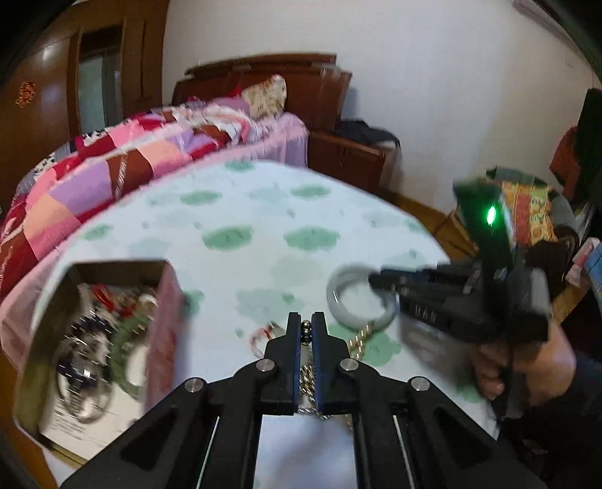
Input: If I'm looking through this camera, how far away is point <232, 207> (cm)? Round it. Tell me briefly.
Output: Point <232, 207> appears at a camera distance of 33 centimeters.
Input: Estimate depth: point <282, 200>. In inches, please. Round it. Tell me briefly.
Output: The estimated depth of point <282, 200> from the camera is 14 inches.
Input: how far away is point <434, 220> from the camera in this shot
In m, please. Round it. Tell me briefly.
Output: The z-distance from the camera to point <434, 220> is 1.53 meters.
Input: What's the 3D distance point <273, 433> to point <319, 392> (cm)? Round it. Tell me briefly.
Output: From point <273, 433> to point <319, 392> it is 10 centimeters.
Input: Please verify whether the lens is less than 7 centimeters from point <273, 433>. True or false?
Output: false
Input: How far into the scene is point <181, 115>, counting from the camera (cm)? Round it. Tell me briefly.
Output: Point <181, 115> sits 114 centimeters from the camera.
